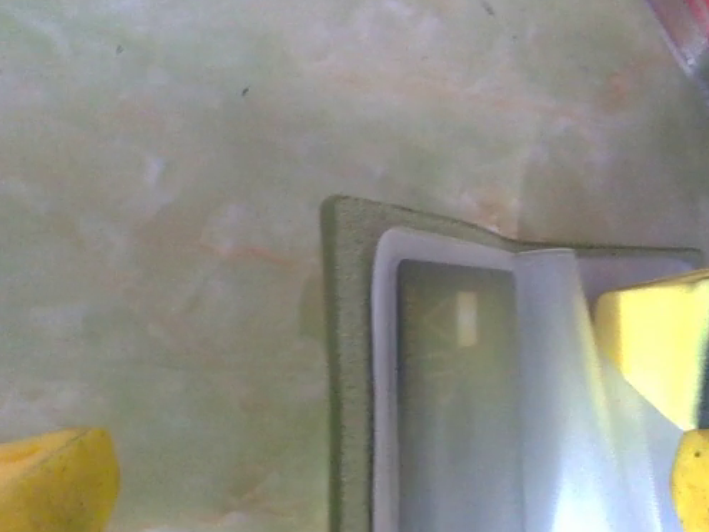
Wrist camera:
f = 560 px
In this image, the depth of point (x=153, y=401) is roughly 12.4cm.
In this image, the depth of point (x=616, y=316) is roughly 14.5cm.
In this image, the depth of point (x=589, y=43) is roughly 17.4cm.
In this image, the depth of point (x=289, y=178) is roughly 13.8cm.
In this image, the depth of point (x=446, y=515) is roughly 14.1cm.
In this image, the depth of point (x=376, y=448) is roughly 13.7cm.
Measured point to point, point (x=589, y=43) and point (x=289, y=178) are 11.1cm apart.
